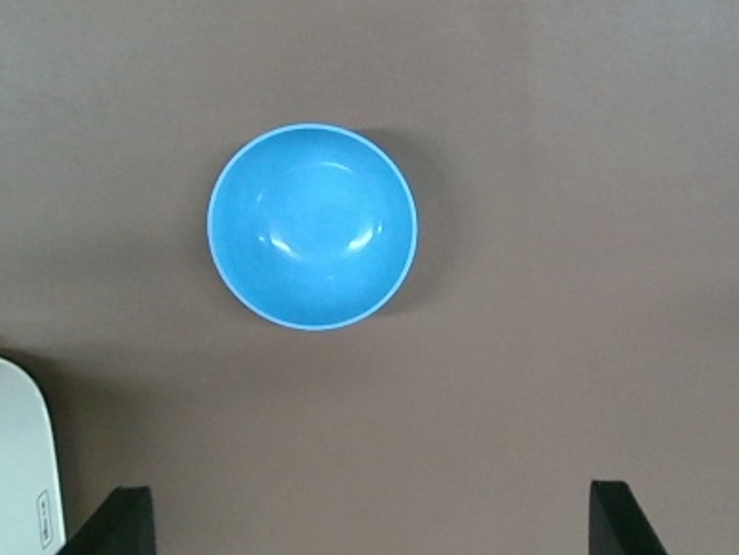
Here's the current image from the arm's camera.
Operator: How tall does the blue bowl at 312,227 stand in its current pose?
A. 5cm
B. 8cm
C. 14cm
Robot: A. 5cm
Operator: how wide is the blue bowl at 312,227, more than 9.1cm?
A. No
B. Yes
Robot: B. Yes
